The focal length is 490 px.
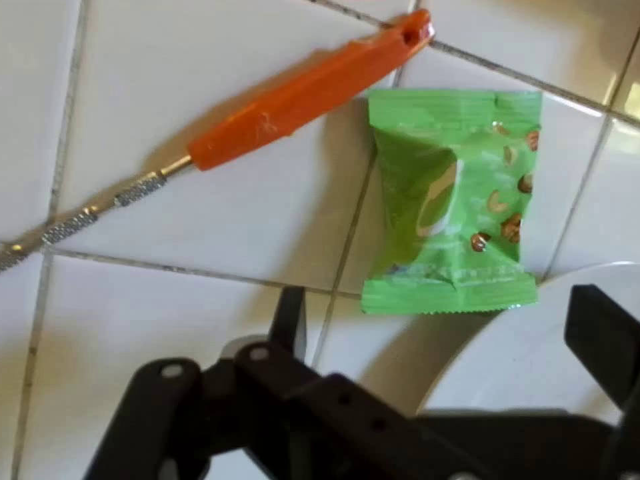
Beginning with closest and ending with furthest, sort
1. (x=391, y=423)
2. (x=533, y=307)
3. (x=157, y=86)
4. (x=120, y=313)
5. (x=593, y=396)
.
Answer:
(x=391, y=423)
(x=157, y=86)
(x=120, y=313)
(x=533, y=307)
(x=593, y=396)

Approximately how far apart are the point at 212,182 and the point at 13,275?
3.08 inches

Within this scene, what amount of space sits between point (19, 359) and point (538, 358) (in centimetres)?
23.5

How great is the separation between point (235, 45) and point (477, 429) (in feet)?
0.487

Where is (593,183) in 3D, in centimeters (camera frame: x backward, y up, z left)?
(-23.4, 2.8, -13.4)

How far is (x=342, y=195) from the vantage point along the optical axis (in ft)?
0.669

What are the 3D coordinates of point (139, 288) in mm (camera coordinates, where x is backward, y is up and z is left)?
(-195, -19, 71)

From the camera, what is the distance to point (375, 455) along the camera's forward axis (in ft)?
0.253

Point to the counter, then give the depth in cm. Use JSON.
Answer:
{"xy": [217, 227], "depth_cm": 19.6}

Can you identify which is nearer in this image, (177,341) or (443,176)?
(443,176)

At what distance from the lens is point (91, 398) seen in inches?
8.06

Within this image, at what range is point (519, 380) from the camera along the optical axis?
249 mm

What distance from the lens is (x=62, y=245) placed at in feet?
0.603

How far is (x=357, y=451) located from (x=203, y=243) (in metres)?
0.132

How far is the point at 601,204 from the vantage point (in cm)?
23.9

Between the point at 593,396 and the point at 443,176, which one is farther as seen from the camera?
the point at 593,396

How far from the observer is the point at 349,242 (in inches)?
8.32

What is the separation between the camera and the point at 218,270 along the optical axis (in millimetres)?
201
